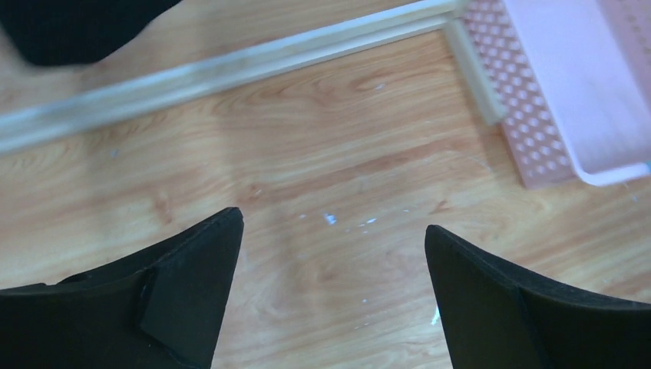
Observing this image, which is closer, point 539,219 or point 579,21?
point 539,219

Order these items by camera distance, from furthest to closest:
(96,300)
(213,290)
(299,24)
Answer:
(299,24)
(213,290)
(96,300)

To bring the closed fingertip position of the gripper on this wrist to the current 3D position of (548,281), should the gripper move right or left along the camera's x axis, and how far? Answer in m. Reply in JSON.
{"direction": "right", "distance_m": 0.056}

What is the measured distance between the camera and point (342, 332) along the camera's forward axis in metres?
0.314

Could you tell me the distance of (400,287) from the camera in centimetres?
32.6

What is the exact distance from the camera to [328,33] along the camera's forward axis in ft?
1.087

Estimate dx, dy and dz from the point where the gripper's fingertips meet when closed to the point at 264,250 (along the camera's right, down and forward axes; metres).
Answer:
(-0.065, 0.043, 0.177)

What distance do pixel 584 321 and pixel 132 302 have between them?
0.087 m

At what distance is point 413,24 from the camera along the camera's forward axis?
0.374 metres

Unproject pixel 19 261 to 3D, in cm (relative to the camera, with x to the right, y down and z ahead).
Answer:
(-29.4, 7.0, 30.9)

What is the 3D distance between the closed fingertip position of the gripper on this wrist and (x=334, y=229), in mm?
187

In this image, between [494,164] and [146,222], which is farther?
[494,164]

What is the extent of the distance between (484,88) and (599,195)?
17.5cm

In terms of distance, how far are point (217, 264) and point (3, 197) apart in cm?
34.2

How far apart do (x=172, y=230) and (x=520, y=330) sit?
0.321 m

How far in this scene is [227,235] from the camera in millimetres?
135

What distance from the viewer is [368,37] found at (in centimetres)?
36.7

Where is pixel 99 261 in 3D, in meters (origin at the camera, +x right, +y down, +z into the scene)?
(-0.222, 0.071, 0.314)

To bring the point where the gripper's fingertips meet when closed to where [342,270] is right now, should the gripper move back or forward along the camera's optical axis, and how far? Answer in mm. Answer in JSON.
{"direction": "forward", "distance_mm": 177}

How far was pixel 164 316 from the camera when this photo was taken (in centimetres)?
8.6

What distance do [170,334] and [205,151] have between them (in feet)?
0.923

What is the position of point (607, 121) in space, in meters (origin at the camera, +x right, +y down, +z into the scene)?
(0.320, -0.077, 0.380)

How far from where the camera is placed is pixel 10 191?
0.323 meters

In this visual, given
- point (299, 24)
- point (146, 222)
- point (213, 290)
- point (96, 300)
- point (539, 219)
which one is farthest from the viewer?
point (299, 24)

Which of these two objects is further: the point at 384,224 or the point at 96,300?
the point at 384,224

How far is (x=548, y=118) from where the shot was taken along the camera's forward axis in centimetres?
29.5

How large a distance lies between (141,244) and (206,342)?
25.0 cm
